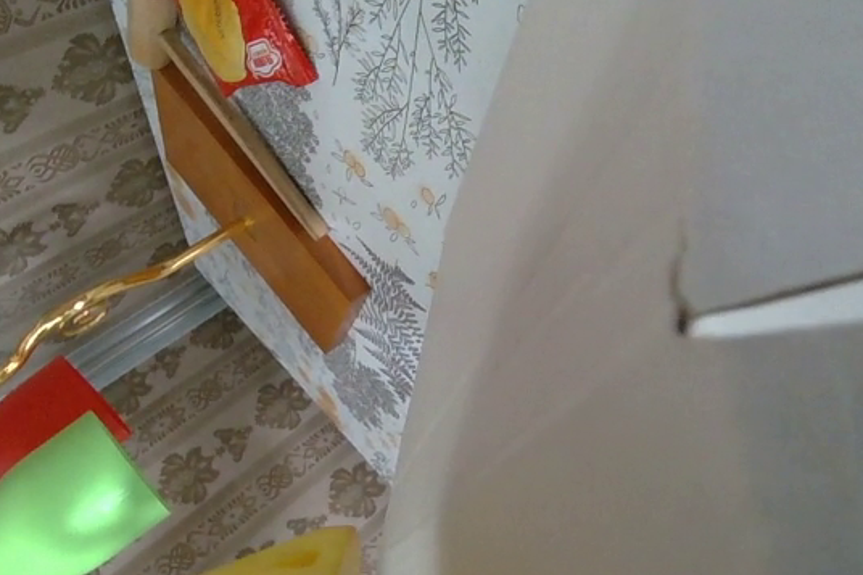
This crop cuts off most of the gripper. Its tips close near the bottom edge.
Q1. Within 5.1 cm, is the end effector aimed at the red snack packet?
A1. No.

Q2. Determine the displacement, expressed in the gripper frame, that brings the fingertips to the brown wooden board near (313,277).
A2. Left by 7.0 cm / down by 8.2 cm / forward by 32.1 cm.

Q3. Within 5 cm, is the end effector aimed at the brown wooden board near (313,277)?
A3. No.

